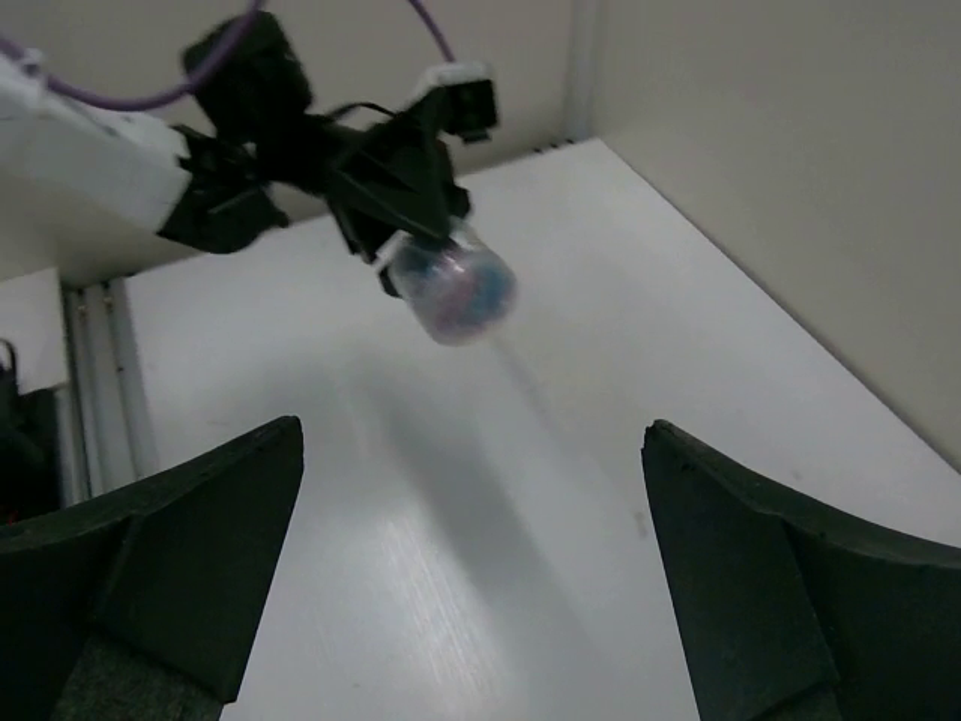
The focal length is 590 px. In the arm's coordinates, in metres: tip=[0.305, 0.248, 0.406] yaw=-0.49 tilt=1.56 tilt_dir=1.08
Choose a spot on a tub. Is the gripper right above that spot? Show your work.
Tub: pixel (451, 289)
Spot straight below the gripper: (475, 700)
Gap right in the picture ≈ -0.016 m
Gap up in the picture ≈ 0.145 m
Picture right, in the arm's axes = (cos(yaw), sin(yaw)) = (cos(-0.49), sin(-0.49)) = (0.882, -0.471)
Picture up, in the arm's axes = (-sin(yaw), cos(yaw)) = (0.471, 0.882)
Move = gap right × picture right + gap up × picture up = -0.016 × (0.882, -0.471) + 0.145 × (0.471, 0.882) = (0.054, 0.135) m
Target = tip + move = (0.305, 0.248) + (0.054, 0.135) = (0.359, 0.383) m
Distance to move = √(0.054² + 0.135²) = 0.145 m
Lined up (within 0.02 m)? 0.145 ≥ 0.02, so no
